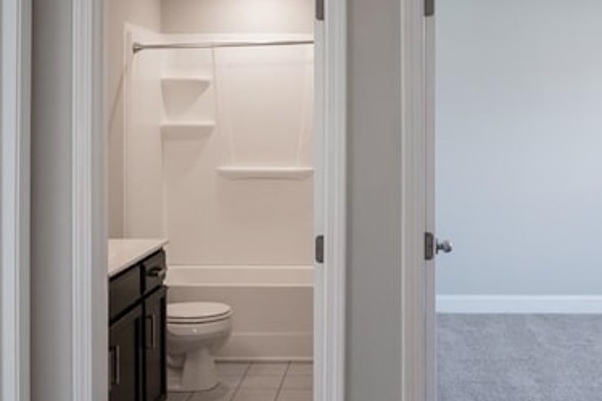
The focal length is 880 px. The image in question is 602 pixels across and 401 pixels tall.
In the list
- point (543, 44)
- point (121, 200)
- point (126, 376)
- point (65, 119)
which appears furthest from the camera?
point (543, 44)

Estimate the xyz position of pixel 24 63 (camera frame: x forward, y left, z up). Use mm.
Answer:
(2490, 763, 377)

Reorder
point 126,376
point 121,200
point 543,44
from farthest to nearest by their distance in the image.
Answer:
point 543,44, point 121,200, point 126,376

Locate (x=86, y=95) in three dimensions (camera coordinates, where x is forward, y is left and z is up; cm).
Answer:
(256, 61, 30)

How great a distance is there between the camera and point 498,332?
20.1 feet

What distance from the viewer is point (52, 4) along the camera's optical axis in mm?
2563

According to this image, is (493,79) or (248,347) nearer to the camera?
(248,347)

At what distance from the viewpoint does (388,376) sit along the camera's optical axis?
2527mm

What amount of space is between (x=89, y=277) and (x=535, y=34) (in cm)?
506

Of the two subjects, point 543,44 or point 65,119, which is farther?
point 543,44

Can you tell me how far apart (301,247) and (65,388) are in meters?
3.25

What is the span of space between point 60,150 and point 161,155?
3.19 metres

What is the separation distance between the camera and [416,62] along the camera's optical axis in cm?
250

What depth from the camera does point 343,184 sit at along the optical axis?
8.24ft

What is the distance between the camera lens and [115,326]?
128 inches

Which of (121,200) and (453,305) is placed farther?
(453,305)

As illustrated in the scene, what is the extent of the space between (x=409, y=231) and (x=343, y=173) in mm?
249

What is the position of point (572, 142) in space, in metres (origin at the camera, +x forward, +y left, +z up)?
(6.76, -2.08, 0.44)

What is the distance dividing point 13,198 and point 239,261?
333cm

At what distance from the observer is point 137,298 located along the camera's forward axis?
359 cm

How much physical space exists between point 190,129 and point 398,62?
11.1 ft

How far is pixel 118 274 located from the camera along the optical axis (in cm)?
327

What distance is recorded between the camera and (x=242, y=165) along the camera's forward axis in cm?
575
